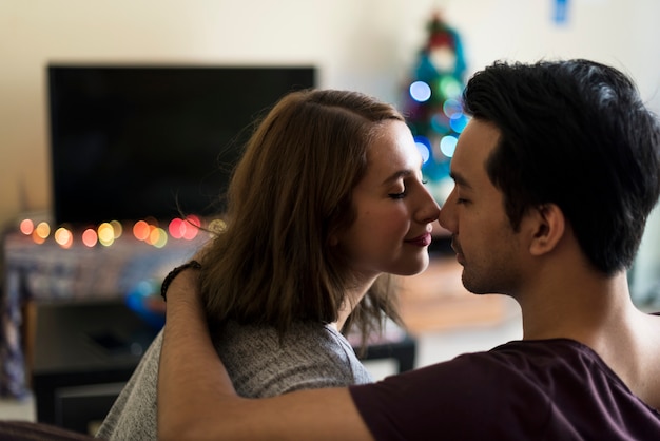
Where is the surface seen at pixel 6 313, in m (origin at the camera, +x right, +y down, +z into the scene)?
(-1.24, 0.36, 3.36)

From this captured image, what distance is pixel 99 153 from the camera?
11.3ft

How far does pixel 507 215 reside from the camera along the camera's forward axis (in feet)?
3.98

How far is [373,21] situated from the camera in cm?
403

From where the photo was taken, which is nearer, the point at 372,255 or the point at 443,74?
the point at 372,255

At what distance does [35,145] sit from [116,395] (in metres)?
1.53

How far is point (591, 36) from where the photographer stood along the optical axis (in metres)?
4.47

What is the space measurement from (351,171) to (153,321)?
5.15 feet

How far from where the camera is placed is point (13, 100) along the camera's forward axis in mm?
3557

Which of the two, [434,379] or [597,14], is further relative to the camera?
[597,14]

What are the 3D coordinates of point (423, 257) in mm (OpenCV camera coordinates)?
(156, 63, 1462)

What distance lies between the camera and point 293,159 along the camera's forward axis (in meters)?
1.34

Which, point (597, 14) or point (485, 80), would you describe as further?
point (597, 14)

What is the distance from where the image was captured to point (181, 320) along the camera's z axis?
4.21 ft

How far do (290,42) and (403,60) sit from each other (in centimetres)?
55

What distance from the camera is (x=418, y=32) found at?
408cm

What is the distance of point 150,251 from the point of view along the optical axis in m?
3.49

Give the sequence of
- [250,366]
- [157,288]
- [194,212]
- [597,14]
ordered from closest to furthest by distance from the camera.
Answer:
1. [250,366]
2. [157,288]
3. [194,212]
4. [597,14]

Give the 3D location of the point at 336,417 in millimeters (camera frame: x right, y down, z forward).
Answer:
(8, 232, 1029)

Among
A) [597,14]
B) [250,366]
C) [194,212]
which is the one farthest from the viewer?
[597,14]

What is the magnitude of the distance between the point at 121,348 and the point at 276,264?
142cm

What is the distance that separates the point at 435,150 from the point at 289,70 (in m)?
0.78

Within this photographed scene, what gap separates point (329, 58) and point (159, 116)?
90 cm
